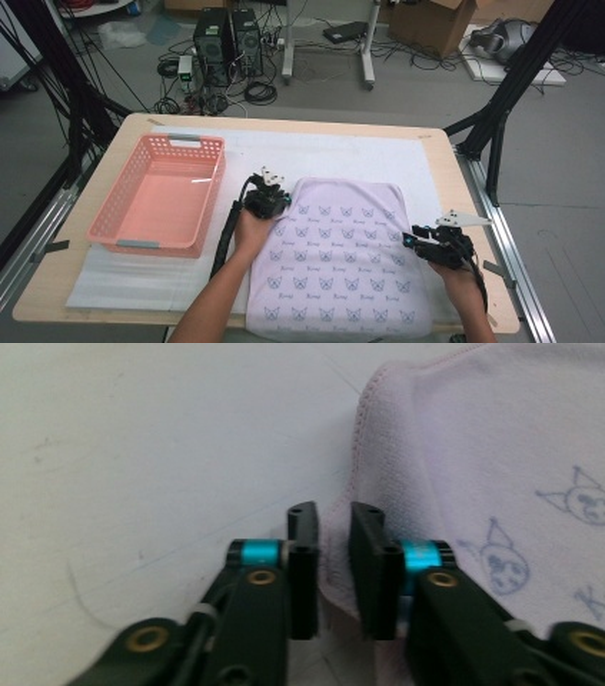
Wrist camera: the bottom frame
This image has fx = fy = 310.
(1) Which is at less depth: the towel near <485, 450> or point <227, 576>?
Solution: Point <227, 576>
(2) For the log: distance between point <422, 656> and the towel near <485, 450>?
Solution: 10.3 cm
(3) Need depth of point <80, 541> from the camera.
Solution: 11.4 cm
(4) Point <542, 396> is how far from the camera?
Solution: 16.4 cm
